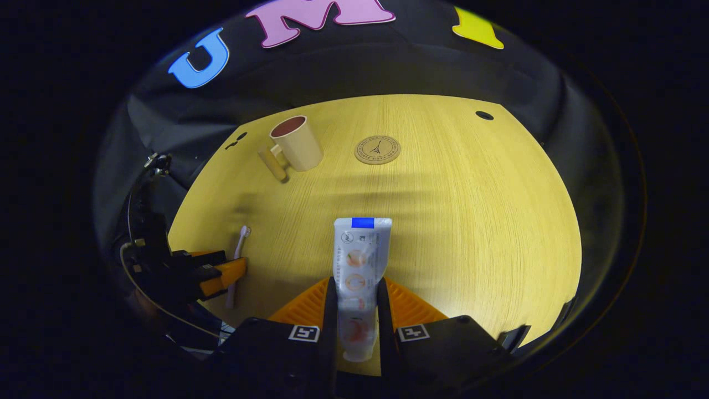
I'm wondering whether the coaster at column 376, row 149 is less wide than 0.18 meters. Yes or no?

yes

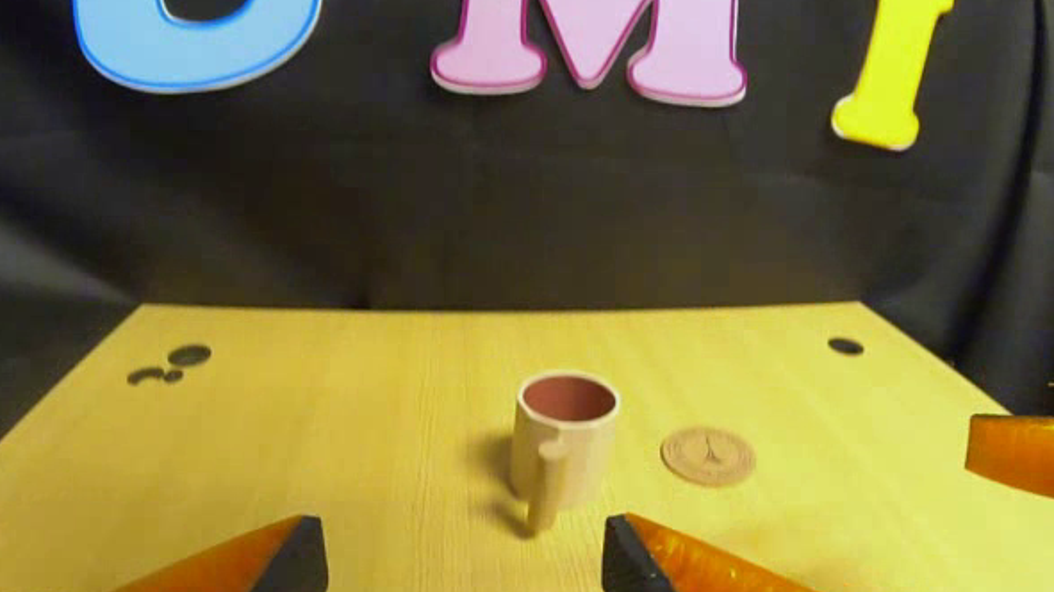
I'm wondering whether the beige cup at column 564, row 448 is less wide than 0.04 meters. Yes or no?

no

